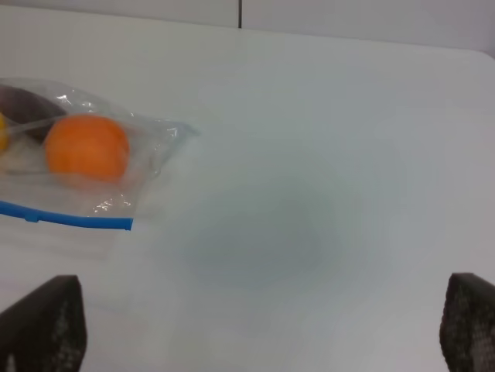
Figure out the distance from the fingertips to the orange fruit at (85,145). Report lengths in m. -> about 0.376m
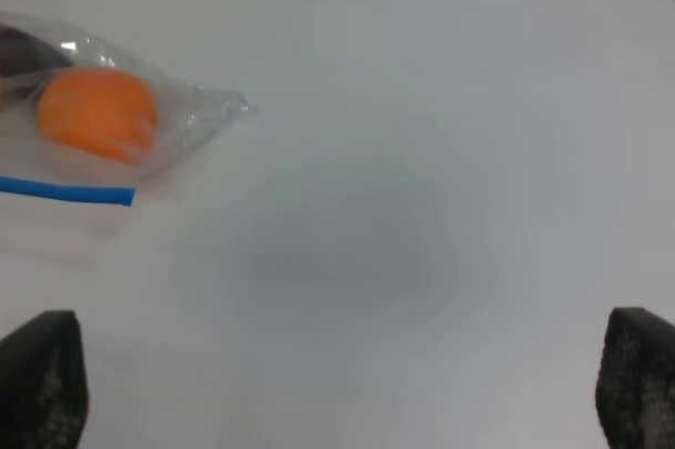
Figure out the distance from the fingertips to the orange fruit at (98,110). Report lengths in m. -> about 0.370m
